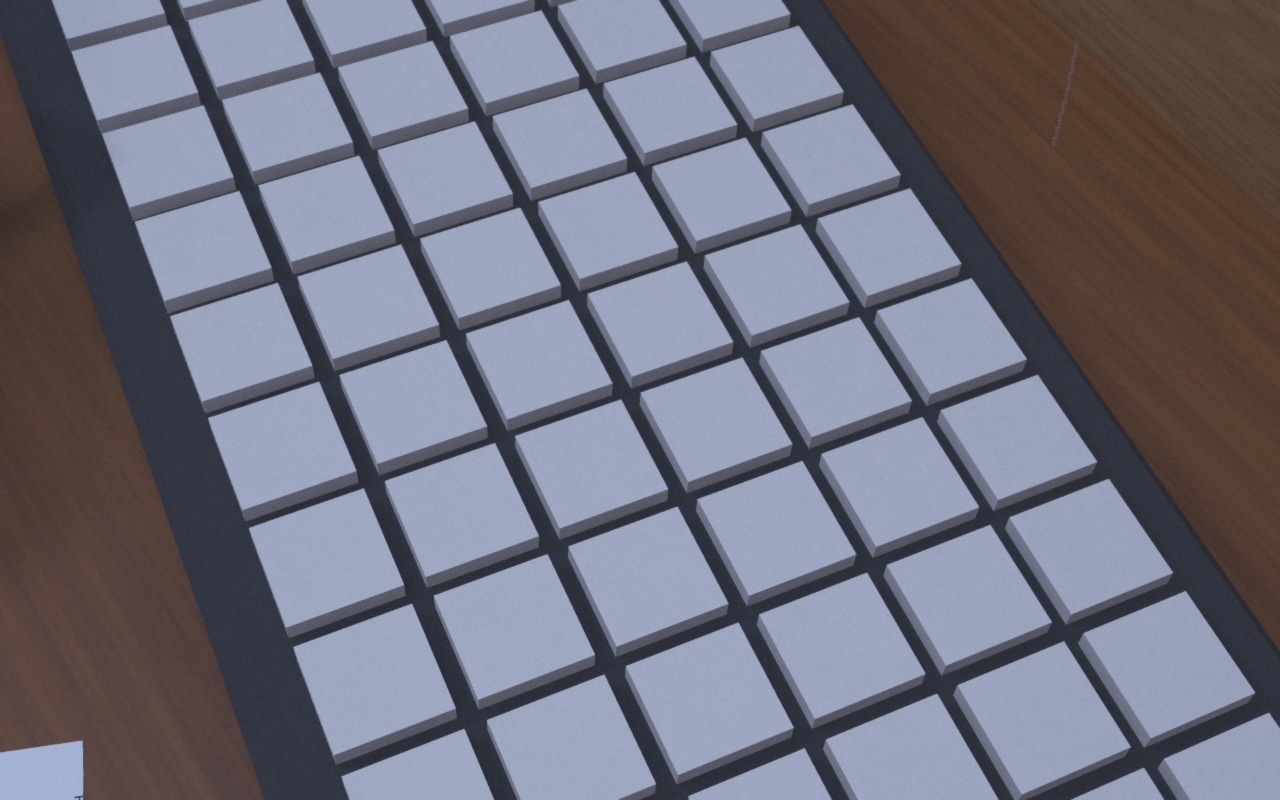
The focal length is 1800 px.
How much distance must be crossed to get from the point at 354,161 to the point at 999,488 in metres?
0.11

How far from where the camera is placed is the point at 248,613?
235mm

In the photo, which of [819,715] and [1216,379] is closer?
[819,715]

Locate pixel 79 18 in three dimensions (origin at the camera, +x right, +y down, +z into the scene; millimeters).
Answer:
(-91, -62, 290)

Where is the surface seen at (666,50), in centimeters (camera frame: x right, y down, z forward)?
(0.4, -5.7, 29.2)

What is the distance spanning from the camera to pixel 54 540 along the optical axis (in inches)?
10.07

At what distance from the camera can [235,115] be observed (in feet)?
0.92

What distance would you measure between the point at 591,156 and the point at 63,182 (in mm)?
81

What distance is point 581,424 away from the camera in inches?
9.84

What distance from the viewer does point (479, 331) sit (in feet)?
0.85

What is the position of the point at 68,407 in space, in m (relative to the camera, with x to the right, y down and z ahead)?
(-0.085, 0.001, 0.268)

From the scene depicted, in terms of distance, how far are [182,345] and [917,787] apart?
0.389 ft

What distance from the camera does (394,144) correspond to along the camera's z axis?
282 millimetres

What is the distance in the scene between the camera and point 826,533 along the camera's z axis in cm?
24.2

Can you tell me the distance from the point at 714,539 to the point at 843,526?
1.8 centimetres

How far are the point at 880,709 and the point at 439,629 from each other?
58 millimetres

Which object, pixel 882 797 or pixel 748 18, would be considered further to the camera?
pixel 748 18

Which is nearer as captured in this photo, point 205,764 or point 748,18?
point 205,764

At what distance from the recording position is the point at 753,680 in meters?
0.23

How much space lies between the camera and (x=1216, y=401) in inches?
10.92

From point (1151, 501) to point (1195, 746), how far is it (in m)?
0.04
